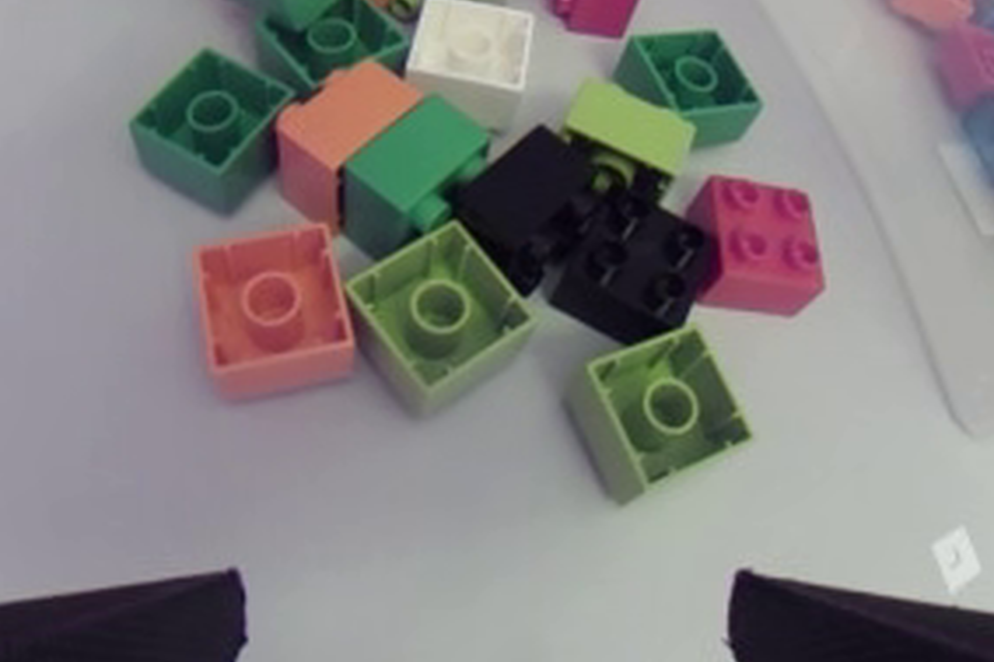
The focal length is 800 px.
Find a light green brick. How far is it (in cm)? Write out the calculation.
Location: (656, 415)
Endpoints: (625, 352), (684, 471)
Size in pixels = √((684 − 625)² + (471 − 352)²) = 133 px
Actual size ≈ 3.2 cm
Depth = focal length × actual size ÷ size in pixels = 800 × 3.2 ÷ 133 = 19.2 cm
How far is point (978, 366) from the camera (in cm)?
22.6
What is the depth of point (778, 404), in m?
0.208
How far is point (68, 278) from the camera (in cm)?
18.5
